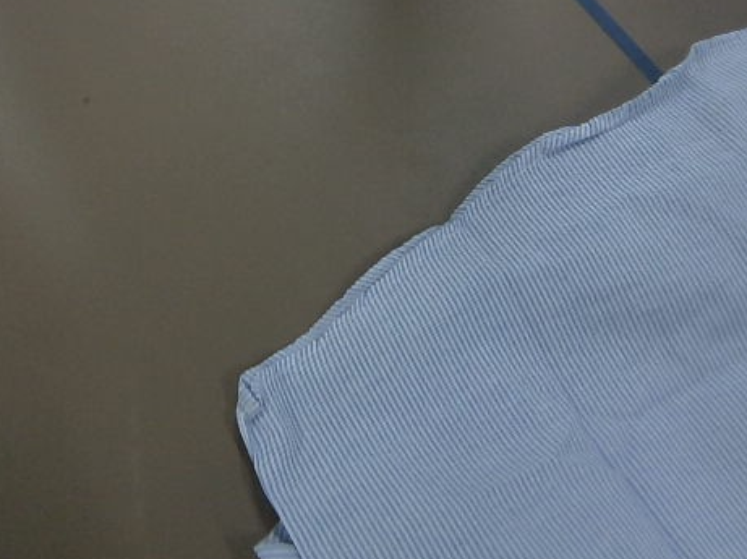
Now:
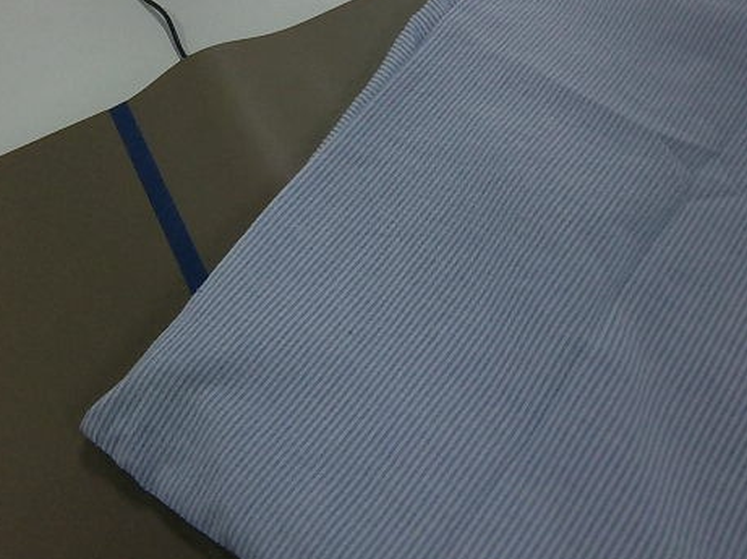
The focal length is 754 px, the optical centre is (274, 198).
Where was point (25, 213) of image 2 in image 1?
out of view
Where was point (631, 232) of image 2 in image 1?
[223, 150]
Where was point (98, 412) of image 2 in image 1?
out of view
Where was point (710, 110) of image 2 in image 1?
[309, 55]
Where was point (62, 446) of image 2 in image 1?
out of view
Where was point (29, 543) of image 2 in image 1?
out of view
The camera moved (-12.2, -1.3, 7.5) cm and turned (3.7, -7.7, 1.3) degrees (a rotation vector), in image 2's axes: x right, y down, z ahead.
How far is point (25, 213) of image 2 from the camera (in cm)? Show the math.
Same point in image 1: out of view, so can't triangulate
Depth ≈ 35.6 cm
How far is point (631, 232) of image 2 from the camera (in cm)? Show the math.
Same point in image 1: (223, 150)
Lens distortion: small
Without the rotation = (223, 150) rotated by (-3.7, 7.7, -1.3) degrees = (324, 199)
Shift in x = 324 - 631 = -307 px
Pixels from centre = 324 - 274 = 50 px
Depth = (focal length * move right - pixels from centre * move ahead) / shift = (754 * (-12.2) - 50 * 7.5) / (-307) = (-9198.8 - 375) / (-307) = -9573.8 / (-307) = 31.2 cm
